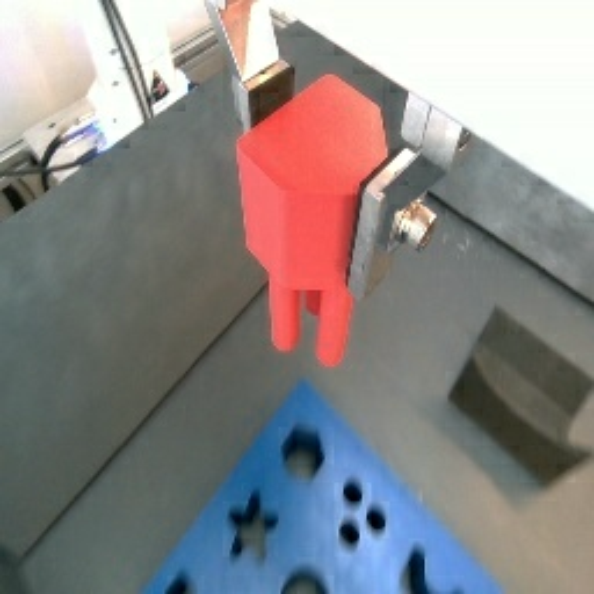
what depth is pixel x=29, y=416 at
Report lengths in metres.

0.356 m

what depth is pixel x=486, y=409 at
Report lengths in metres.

0.397 m

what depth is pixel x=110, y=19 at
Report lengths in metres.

0.440 m

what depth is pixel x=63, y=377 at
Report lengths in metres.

0.373 m

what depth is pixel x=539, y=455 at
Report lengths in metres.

0.372 m

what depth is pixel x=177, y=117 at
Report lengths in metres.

0.430 m

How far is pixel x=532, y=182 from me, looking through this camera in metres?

0.520 m

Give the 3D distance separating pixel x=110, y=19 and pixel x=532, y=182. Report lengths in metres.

0.590 m

